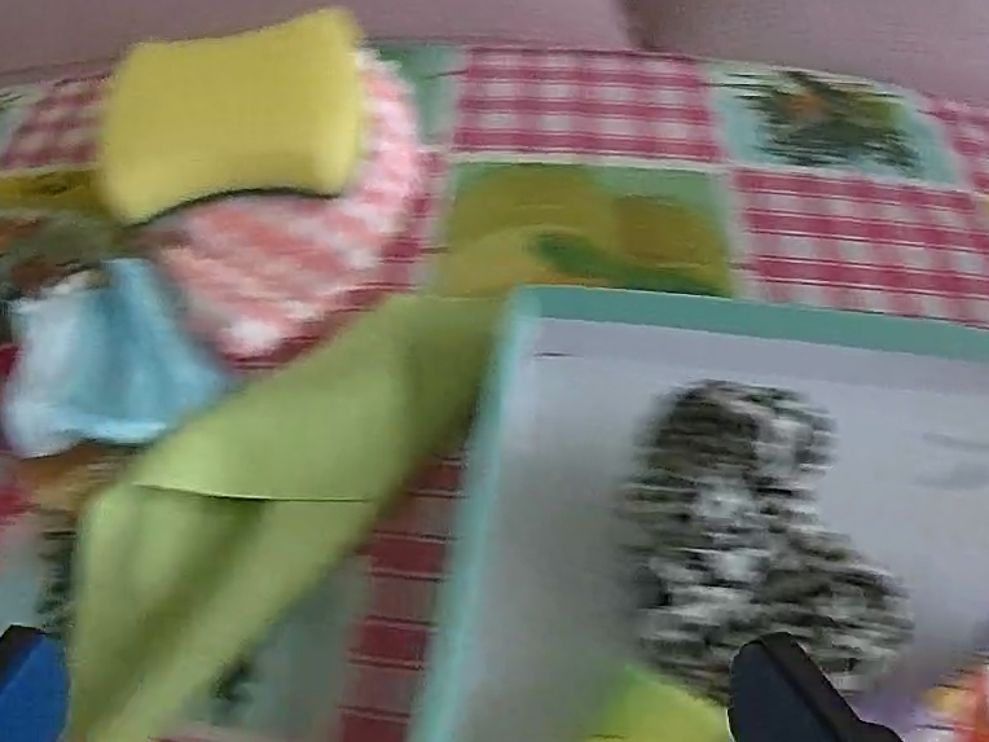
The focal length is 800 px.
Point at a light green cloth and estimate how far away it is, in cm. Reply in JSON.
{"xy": [264, 490], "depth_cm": 22.2}
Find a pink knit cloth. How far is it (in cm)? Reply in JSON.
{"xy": [264, 267], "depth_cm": 27.5}
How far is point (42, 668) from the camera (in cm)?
9.9
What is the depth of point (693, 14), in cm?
43.4
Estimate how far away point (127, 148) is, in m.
0.263
